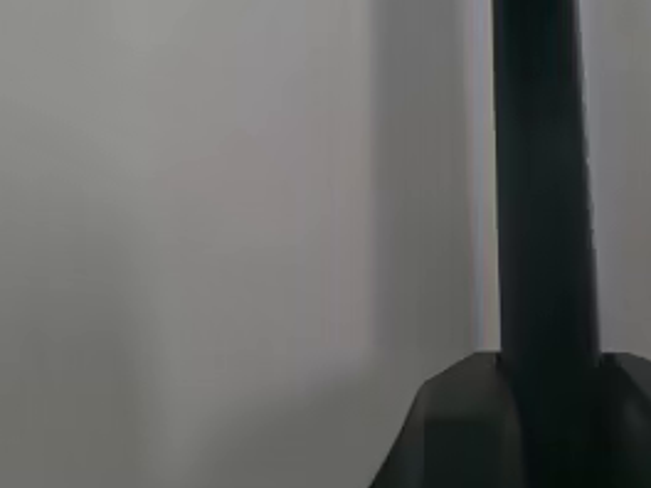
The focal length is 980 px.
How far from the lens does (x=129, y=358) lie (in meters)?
0.131

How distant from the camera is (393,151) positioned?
0.135 m

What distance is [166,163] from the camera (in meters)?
0.140

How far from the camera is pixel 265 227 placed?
0.441 feet

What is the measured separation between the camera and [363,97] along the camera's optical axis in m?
0.139

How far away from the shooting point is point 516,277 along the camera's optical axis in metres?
0.088

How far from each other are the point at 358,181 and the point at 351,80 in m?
0.016

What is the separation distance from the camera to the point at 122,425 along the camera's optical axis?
12.7cm

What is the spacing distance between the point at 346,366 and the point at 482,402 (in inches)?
1.95

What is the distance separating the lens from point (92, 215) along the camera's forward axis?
0.456 ft

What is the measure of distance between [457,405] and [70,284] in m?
0.074

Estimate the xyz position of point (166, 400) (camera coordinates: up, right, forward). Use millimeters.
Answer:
(-20, -20, 128)

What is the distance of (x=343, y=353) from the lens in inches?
4.96

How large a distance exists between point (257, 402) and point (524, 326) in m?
0.049

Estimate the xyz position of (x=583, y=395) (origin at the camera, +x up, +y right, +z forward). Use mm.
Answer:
(-13, 22, 83)

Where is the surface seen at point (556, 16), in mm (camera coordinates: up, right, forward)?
(22, 23, 96)
